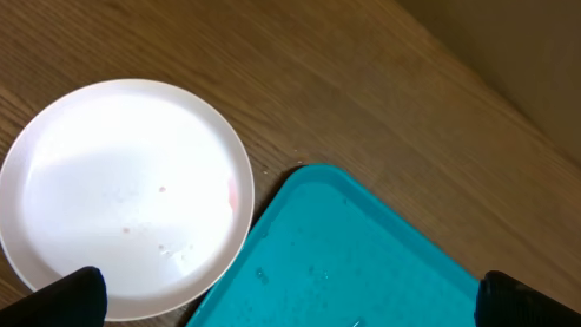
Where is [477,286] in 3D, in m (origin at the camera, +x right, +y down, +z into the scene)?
(0.205, 0.134, 0.418)

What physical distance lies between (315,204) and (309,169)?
0.036 metres

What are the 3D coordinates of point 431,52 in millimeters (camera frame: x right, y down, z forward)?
(188, -147, 501)

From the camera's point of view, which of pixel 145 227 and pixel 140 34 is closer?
pixel 145 227

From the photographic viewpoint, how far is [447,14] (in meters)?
0.488

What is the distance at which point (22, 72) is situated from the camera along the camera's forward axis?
1.022 feet

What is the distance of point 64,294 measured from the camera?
80 millimetres

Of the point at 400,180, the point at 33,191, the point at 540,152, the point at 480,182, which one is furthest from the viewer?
the point at 540,152

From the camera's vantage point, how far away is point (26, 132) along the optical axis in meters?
0.280

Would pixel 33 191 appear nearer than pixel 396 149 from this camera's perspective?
Yes

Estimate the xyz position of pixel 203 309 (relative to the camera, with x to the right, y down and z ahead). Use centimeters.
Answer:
(-7.1, 11.8, 31.3)

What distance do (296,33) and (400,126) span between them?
0.530ft

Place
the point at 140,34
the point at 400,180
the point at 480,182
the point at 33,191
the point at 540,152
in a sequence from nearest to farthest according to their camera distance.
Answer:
the point at 33,191, the point at 140,34, the point at 400,180, the point at 480,182, the point at 540,152

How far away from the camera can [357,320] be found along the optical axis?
369 mm

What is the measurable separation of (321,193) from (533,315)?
12.25 inches

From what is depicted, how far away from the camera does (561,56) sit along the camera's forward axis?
442 millimetres

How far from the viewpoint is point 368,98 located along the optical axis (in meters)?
0.443

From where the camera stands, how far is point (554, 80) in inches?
18.59

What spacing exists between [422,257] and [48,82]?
39.5 centimetres

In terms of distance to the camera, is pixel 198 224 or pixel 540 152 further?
pixel 540 152

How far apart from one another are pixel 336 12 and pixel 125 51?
247 millimetres

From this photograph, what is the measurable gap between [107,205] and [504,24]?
1.568ft

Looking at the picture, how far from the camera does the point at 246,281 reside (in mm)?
338
